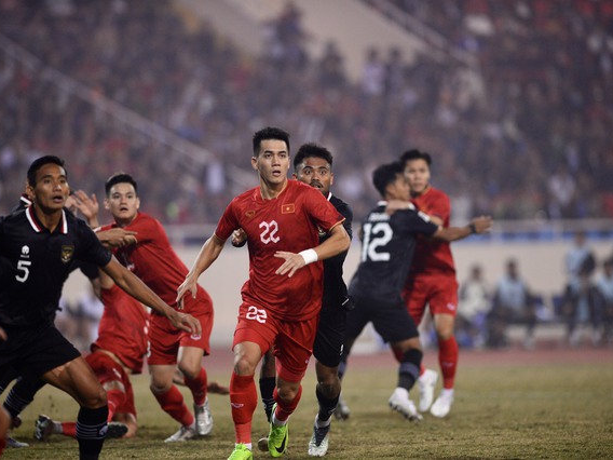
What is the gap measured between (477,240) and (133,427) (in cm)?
2607

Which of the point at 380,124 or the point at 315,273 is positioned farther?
the point at 380,124

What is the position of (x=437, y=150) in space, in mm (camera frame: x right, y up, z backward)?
(3536, 2139, -49350)

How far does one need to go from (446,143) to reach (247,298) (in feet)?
116

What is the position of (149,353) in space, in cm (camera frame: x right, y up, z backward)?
(-156, -123, -1818)

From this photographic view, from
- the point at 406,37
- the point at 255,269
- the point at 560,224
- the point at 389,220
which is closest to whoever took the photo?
the point at 255,269

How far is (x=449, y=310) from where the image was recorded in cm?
2178

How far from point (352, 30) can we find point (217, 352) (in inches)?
651

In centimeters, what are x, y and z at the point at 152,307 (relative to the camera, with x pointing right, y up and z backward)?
(-111, -55, -1315)

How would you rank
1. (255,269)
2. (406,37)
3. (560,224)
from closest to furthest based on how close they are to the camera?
(255,269)
(560,224)
(406,37)

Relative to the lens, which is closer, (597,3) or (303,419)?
(303,419)

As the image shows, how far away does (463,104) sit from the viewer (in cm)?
5213

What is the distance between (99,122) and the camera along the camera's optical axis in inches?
1843

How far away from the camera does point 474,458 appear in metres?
14.5

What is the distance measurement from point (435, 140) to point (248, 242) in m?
35.3

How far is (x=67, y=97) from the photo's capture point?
4702cm

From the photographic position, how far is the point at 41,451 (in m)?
16.2

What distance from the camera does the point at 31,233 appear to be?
12.7 m

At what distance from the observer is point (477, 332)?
42.3 m

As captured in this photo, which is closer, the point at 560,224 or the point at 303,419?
the point at 303,419

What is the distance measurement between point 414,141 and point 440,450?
3450 cm

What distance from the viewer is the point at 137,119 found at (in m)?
47.2

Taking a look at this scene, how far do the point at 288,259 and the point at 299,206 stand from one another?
156 cm
